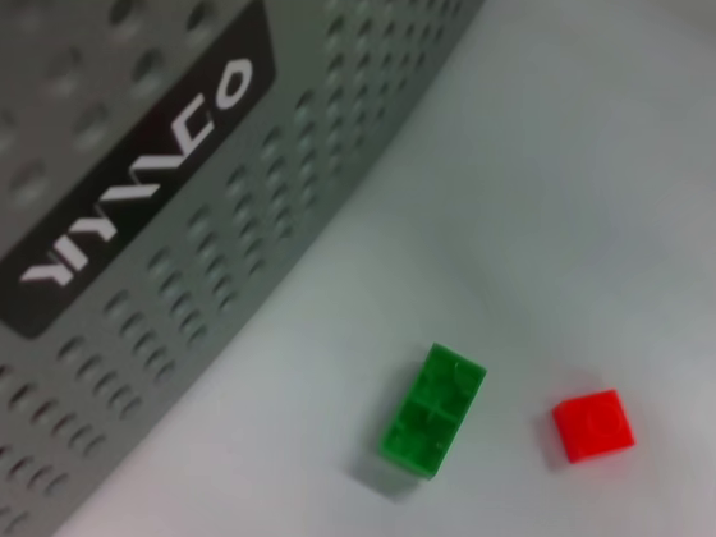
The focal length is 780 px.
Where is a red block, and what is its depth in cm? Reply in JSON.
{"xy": [593, 427], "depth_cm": 20.2}
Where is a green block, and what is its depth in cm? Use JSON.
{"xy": [417, 440], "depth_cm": 19.7}
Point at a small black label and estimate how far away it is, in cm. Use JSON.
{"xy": [96, 220], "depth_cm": 10.8}
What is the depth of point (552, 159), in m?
0.234
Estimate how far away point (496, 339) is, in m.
0.214
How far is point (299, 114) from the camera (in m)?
0.149
